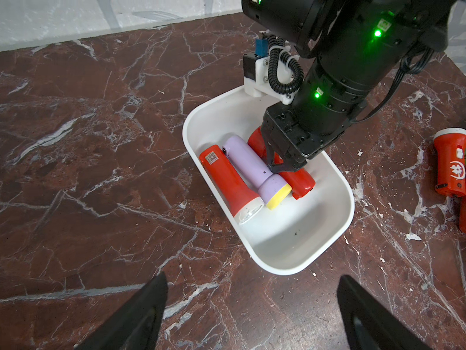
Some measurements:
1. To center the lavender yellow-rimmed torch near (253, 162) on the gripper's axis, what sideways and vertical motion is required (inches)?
It's 0.1 in to the right and 1.3 in down in the gripper's frame.
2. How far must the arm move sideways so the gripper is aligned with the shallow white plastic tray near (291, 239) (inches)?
Maybe 2.4 in to the right.
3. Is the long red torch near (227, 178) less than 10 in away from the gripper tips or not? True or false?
true
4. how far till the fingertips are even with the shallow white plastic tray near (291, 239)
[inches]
Around 6.4 in to go.
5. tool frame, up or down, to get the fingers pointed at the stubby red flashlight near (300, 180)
In the tool frame, pointing straight at the stubby red flashlight near (300, 180) requires the gripper to move down.
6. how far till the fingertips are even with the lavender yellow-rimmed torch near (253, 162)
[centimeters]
21.3 cm from the fingertips.
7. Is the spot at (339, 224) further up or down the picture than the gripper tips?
The spot at (339, 224) is further up in the picture.
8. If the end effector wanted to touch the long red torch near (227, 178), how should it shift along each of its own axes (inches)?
The fingertips will meet the long red torch near (227, 178) after a gripper-frame move of 1.3 in to the left, 1.8 in down and 7.3 in forward.
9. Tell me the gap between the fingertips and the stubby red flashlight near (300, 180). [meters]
About 0.219 m straight-line.
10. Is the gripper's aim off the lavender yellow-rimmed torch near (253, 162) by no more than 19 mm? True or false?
false
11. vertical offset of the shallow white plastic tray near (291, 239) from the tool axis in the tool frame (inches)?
The gripper's vertical error to the shallow white plastic tray near (291, 239), expressed in its own frame, is 5.1 in down.
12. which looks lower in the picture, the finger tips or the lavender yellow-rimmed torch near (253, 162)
In the picture, the finger tips appear lower than the lavender yellow-rimmed torch near (253, 162).
